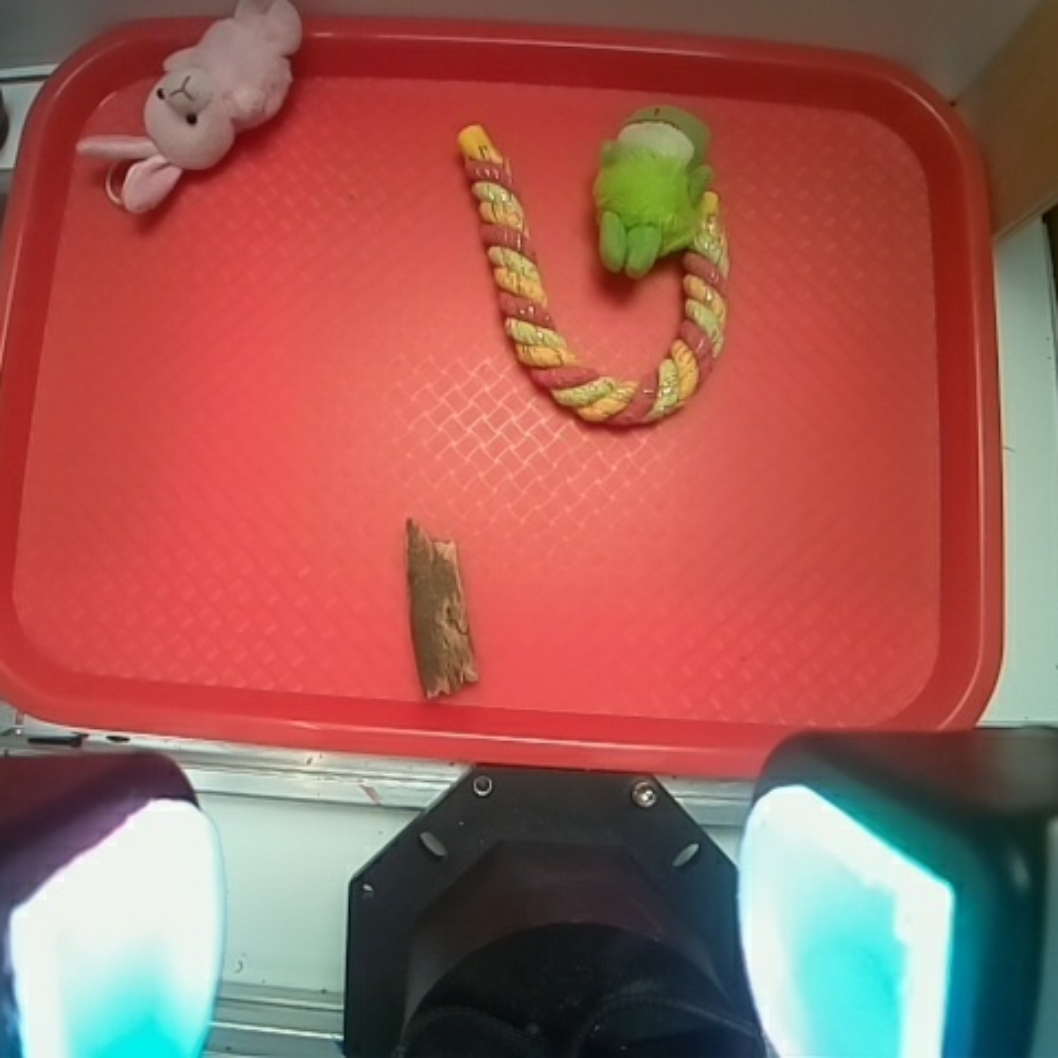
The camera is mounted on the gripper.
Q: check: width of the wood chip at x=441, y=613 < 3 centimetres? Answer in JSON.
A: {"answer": true}
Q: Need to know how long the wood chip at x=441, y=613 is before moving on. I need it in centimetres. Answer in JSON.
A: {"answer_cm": 6.1}
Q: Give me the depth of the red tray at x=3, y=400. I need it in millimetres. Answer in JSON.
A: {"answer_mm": 291}
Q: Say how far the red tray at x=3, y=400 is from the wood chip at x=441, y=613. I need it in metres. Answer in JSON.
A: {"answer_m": 0.201}
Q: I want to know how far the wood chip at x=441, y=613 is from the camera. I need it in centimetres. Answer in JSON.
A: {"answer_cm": 27.1}
